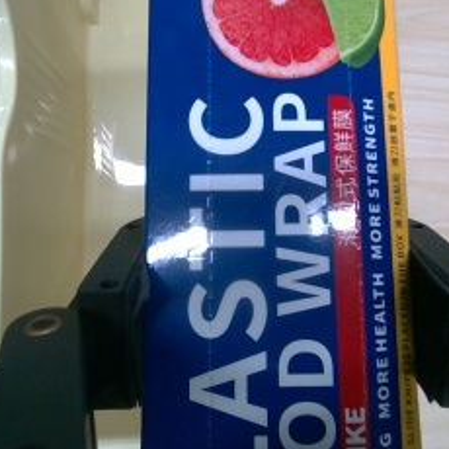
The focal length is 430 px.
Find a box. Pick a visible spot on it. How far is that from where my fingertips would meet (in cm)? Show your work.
Where the fingertips would meet: at (266, 247), depth ≈ 11.4 cm
Box: at (280, 358), depth ≈ 8.1 cm
Ahead = object depth − fingertip depth = 8.1 − 11.4 = -3.3 cm
Right of the fingertips ≈ 0.0 cm
Down from the fingertips ≈ 1.9 cm
Straight-line distance = √(ahead² + right² + down²) = √((-3.3)² + 0.0² + 1.9²) = 3.8 cm
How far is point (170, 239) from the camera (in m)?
0.08
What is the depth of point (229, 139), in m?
0.09
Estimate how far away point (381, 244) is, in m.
0.09
